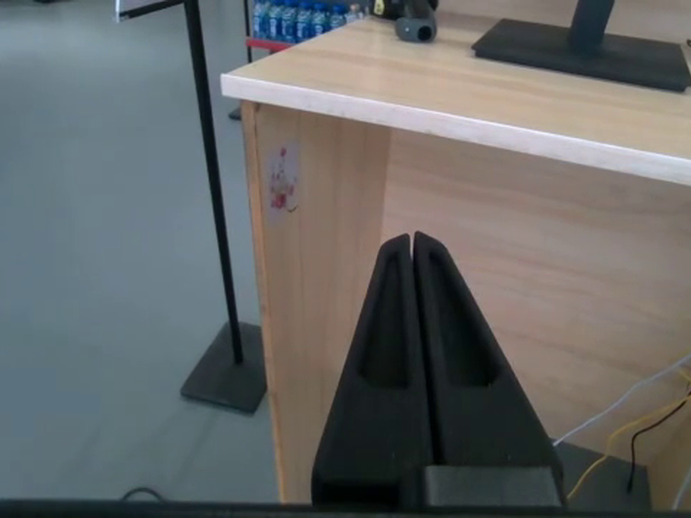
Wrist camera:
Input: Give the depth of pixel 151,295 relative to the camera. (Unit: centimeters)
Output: 150.6 centimeters.
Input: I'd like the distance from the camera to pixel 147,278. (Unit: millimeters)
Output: 1564 millimeters.
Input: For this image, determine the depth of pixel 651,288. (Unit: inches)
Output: 33.6 inches.
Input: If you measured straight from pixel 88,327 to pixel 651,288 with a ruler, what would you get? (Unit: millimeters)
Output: 1464 millimeters.
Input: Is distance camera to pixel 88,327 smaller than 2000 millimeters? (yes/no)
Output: Yes.
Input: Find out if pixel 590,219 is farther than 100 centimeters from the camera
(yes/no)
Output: No.
